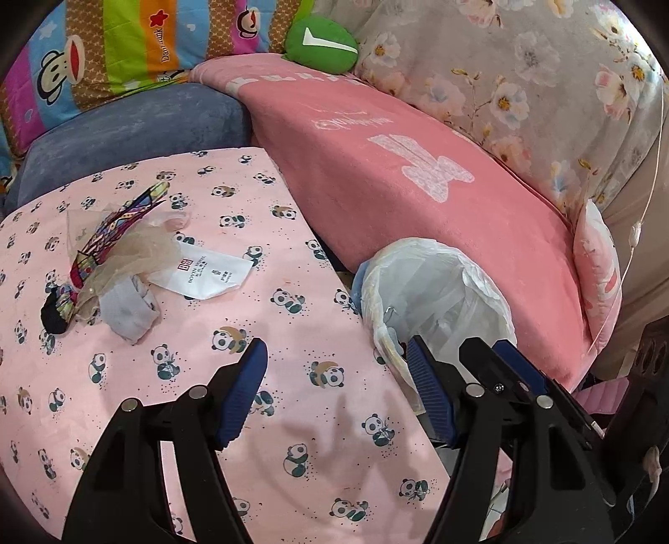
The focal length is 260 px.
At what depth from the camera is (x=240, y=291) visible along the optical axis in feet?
0.877

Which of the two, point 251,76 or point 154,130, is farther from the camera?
point 251,76

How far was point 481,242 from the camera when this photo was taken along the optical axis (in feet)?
1.347

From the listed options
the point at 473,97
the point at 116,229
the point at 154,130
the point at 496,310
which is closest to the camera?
the point at 116,229

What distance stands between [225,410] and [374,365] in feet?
0.696

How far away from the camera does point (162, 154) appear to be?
500 millimetres

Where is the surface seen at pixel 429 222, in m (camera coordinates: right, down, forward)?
(0.162, -0.085, 0.419)

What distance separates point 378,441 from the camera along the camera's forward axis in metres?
0.212

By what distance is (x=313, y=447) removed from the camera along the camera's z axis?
0.196 m

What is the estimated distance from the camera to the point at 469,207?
0.471 meters

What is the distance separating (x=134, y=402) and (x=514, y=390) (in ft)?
0.548

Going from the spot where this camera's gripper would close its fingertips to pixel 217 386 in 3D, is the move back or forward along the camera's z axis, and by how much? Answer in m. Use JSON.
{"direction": "back", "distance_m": 0.049}

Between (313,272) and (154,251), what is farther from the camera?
(313,272)

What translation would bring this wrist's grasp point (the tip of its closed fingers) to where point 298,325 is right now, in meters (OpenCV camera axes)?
(-0.038, 0.022, 0.134)

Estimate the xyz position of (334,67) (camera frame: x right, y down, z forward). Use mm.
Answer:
(-4, -947, 916)

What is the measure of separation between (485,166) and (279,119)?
2.118 ft

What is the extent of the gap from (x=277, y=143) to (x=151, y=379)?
58.5 centimetres

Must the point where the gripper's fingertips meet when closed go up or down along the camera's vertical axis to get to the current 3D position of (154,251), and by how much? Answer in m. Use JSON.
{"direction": "up", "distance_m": 0.056}

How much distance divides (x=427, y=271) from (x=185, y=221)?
15.08 inches

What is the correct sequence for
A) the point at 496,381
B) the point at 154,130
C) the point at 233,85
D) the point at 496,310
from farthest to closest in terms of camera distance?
the point at 233,85, the point at 154,130, the point at 496,310, the point at 496,381

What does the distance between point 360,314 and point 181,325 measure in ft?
0.665

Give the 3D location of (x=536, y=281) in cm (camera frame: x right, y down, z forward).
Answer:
(41.0, 1.9, 40.8)

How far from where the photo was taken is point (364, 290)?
301 mm

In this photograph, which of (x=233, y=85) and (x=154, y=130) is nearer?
(x=154, y=130)

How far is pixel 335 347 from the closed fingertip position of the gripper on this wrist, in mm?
139

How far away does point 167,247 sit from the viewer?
0.797 feet

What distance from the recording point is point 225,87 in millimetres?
609
